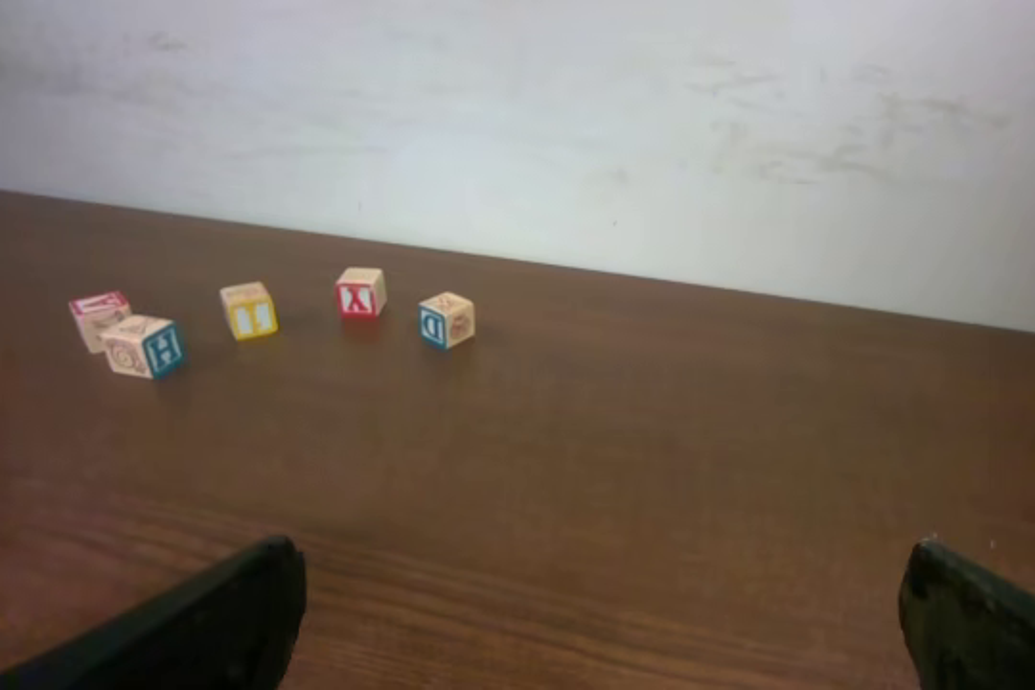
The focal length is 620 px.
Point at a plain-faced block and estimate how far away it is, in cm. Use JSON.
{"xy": [100, 309], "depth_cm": 43.1}
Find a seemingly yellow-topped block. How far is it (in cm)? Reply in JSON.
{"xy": [246, 298], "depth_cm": 46.3}
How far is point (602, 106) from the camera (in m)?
0.57
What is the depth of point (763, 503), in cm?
36.1
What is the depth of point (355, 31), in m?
0.57
